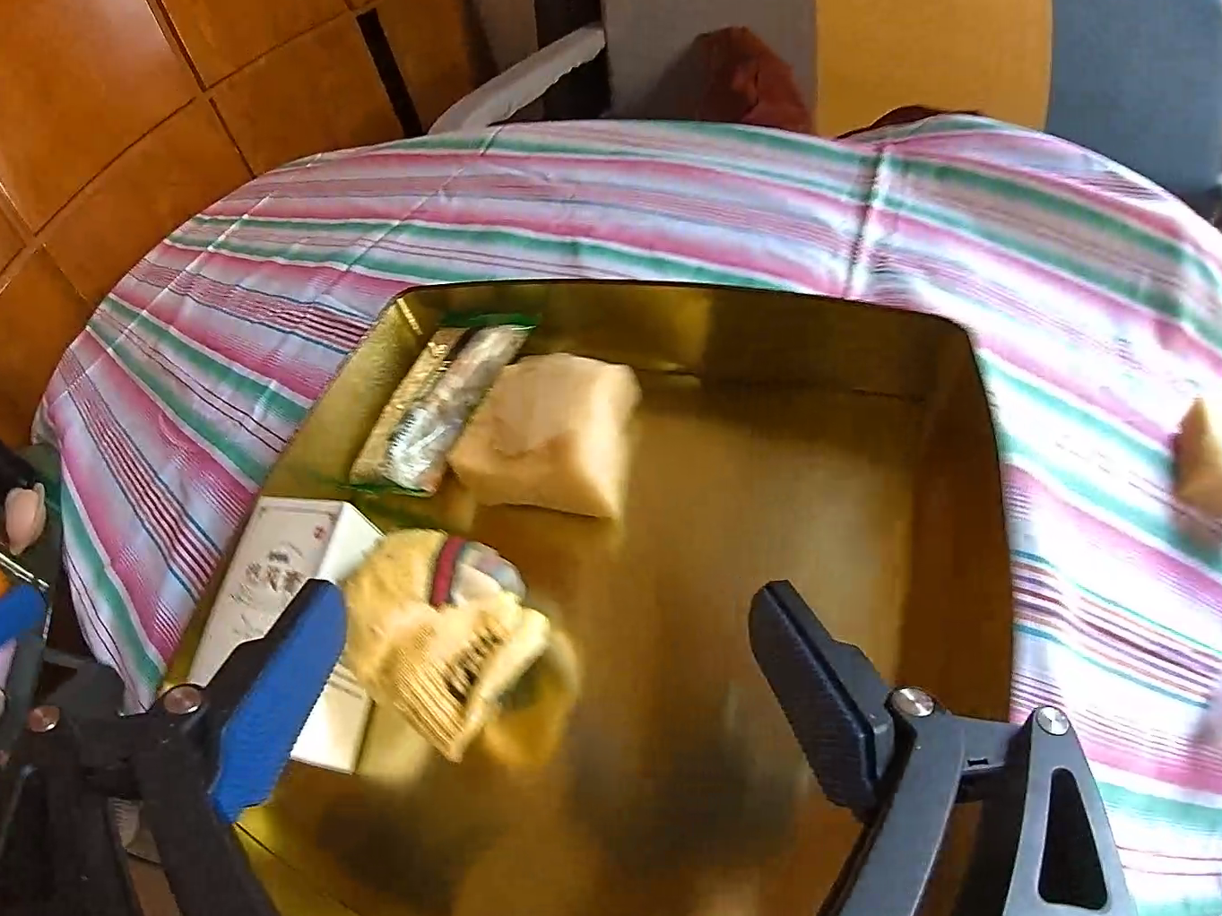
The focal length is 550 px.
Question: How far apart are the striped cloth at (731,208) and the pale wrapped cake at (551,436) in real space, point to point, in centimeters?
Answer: Approximately 23.2 cm.

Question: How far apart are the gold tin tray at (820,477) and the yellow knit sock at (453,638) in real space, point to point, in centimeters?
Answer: Approximately 15.7 cm.

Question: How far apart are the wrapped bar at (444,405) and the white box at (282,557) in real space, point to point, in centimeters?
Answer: Approximately 9.5 cm.

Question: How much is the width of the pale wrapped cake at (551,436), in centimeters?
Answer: Close to 6.4 cm.

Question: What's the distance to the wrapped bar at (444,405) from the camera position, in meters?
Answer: Estimated at 0.237 m.

